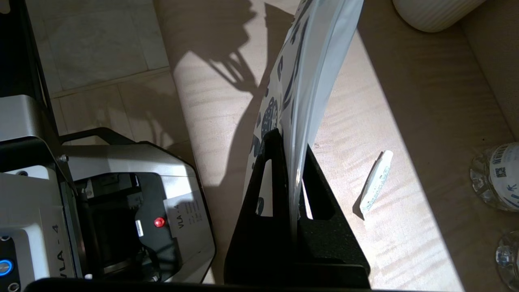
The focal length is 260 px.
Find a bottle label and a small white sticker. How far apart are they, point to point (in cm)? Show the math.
Bottle label: pixel (505, 156), depth ≈ 24.9 cm
Small white sticker: pixel (138, 221), depth ≈ 68.0 cm
Gap in the image plane ≈ 58.9 cm
Depth gap = 68.0 − 24.9 = 43.1 cm
Total distance = √(gap in the image plane² + depth gap²) = √(58.9² + 43.1²) = 73.0 cm
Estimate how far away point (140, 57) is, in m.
1.06
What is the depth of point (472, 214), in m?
0.27
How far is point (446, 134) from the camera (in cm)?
29.0
